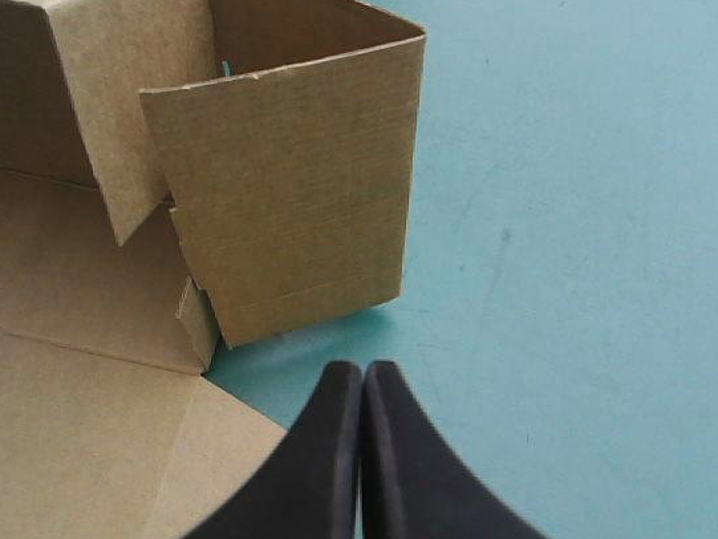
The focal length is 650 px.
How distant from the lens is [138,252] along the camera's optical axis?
406 millimetres

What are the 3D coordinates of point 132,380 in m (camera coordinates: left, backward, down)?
(0.127, -0.373, 0.062)

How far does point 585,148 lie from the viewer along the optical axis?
44.6 cm

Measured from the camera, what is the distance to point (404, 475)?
83 mm

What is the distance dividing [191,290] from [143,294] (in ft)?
0.279

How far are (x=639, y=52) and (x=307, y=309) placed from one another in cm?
32.2

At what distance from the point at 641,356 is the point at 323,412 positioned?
0.333 meters

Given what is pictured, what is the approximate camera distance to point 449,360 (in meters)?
0.381

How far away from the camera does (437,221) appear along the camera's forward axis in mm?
420

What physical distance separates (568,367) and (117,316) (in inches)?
10.37

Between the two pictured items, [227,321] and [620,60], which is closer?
[227,321]

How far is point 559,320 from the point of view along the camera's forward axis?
0.392 m

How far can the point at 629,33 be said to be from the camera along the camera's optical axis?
0.491 meters

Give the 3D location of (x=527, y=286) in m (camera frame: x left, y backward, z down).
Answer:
(-0.103, -0.401, 0.010)

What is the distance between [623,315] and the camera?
39.5cm

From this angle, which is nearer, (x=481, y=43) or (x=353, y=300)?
(x=353, y=300)

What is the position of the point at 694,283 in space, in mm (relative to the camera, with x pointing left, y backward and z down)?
(-204, -405, 8)

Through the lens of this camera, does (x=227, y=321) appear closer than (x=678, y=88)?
Yes

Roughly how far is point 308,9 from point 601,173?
23.8cm

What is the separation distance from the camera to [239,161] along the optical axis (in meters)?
0.265

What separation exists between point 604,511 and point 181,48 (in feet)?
1.056
